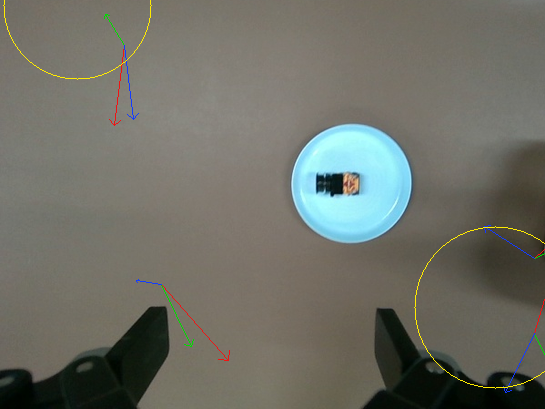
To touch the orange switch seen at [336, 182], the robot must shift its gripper 7.6 cm to the right, 4.6 cm up and 39.0 cm forward.
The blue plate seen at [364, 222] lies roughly 42.5 cm from the fingertips.
